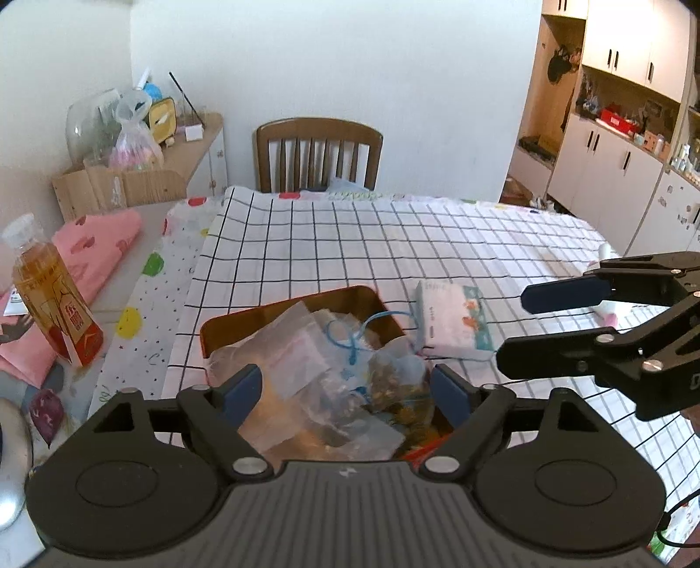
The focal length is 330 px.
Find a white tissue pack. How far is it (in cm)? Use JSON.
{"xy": [451, 321], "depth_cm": 37.3}
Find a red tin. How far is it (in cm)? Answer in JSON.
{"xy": [244, 317], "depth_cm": 31.0}
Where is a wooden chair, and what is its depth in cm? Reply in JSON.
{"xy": [317, 153], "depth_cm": 115.5}
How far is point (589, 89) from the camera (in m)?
1.76
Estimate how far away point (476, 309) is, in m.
0.39
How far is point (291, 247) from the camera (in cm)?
49.2
